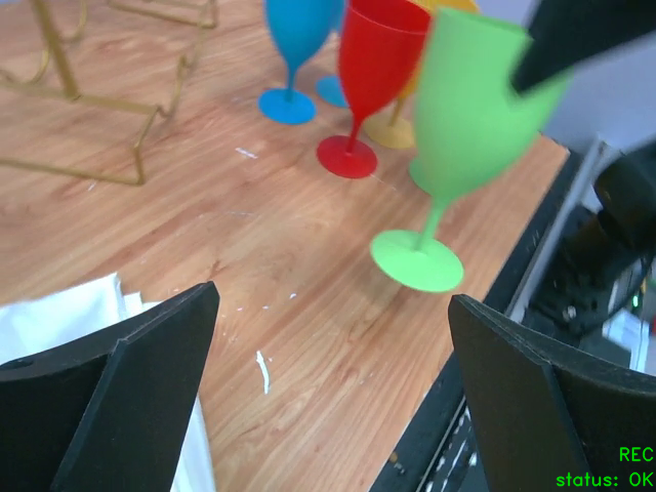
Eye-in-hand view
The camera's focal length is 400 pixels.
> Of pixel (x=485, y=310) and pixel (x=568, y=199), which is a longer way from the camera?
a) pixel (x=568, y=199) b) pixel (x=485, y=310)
a
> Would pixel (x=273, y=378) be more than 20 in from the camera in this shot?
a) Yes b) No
b
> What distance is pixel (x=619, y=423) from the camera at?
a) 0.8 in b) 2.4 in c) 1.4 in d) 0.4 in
b
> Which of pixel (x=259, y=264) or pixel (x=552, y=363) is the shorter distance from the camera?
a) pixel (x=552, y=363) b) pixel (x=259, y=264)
a
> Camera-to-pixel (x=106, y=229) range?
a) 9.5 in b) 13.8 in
b
